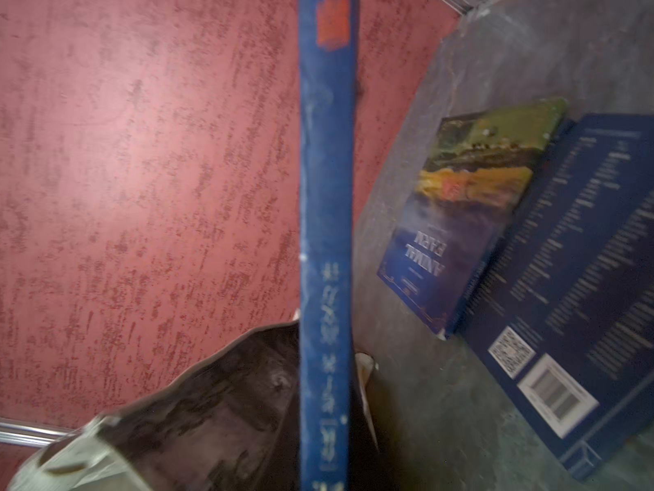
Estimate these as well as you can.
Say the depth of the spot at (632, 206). About 167 mm
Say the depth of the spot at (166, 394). About 188 mm
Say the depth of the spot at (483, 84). About 347 mm
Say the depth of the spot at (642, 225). About 161 mm
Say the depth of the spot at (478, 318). About 239 mm
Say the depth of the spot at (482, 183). About 269 mm
